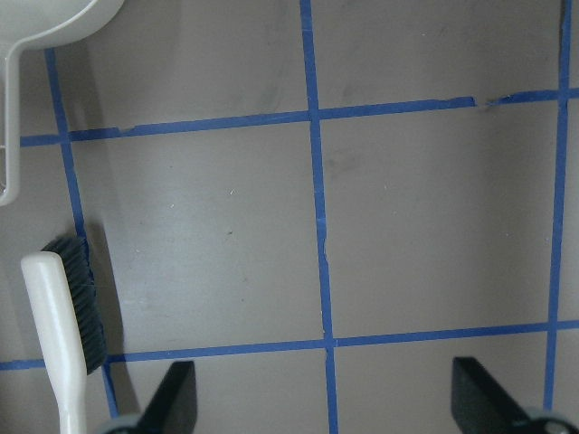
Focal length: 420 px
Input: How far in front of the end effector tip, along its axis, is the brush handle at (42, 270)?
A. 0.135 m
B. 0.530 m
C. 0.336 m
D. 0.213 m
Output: D
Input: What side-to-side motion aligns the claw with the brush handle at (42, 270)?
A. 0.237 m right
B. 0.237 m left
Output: B
